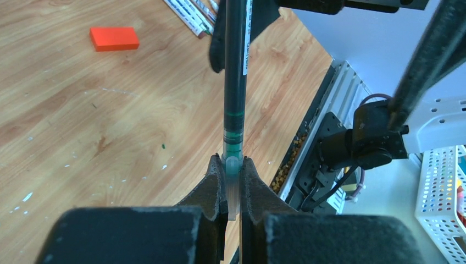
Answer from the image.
**Quick check: the orange-red block wider than 6 cm? (Y/N)**
N

